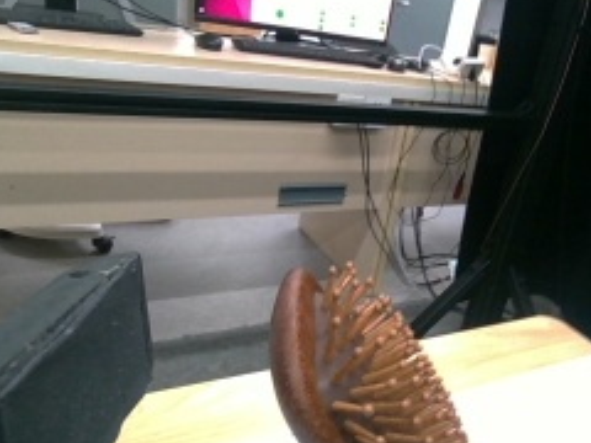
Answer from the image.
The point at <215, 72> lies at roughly 1.26 m from the camera.
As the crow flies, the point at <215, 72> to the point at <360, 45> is 0.65 m.
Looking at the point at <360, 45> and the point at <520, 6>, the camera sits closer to the point at <520, 6>.
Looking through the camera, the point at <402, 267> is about 1.79 m away.
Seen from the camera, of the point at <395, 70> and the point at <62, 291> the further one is the point at <395, 70>.
